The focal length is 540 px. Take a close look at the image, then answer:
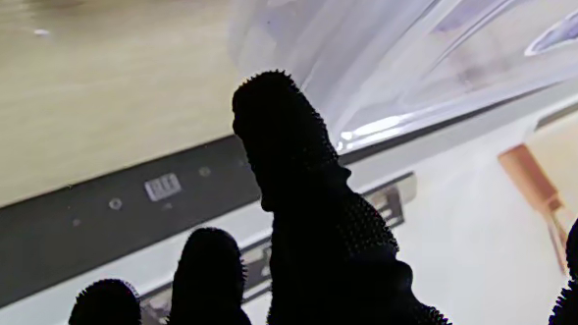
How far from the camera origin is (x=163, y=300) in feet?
1.42

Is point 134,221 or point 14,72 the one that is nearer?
point 14,72

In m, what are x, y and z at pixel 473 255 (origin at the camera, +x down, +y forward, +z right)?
(0.097, 0.556, 0.194)

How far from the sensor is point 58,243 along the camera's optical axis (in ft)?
1.40

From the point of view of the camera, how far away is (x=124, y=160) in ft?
1.41

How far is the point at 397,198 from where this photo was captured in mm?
542

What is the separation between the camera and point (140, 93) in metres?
0.31

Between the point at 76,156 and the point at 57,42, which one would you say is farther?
the point at 76,156

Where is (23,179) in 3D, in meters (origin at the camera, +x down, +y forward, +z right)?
(0.010, 0.372, -0.173)

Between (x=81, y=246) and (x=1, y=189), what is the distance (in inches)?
3.03

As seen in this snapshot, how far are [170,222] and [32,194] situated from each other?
0.338 ft

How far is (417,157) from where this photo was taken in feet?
1.86

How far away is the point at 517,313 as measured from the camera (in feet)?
1.82

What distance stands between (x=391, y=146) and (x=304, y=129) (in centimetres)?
45.9

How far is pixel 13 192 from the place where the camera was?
0.40 metres

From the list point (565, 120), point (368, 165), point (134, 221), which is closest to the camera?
point (134, 221)

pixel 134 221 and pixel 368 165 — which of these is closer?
pixel 134 221

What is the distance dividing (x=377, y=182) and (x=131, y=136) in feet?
0.85

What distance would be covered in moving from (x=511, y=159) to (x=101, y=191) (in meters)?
0.45

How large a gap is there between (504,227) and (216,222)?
0.32 m

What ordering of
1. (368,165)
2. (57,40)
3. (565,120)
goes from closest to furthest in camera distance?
1. (57,40)
2. (368,165)
3. (565,120)

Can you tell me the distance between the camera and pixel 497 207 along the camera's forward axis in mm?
587

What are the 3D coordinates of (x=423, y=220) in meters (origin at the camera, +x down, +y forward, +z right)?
(0.059, 0.545, 0.138)
